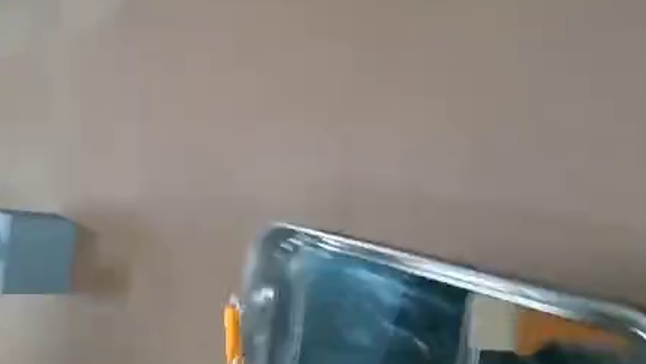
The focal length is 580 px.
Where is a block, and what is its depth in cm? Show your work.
Position in the image: (27, 257)
Endpoints: (24, 293), (30, 213)
Size in the image = √((30 − 24)² + (293 − 213)²) = 80 px
Actual size ≈ 9.3 cm
Distance from the camera = focal length × actual size / size in the image = 580 × 9.3 / 80 = 67.4 cm
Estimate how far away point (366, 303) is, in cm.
35.6
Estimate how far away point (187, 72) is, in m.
0.54
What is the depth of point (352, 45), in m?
0.39
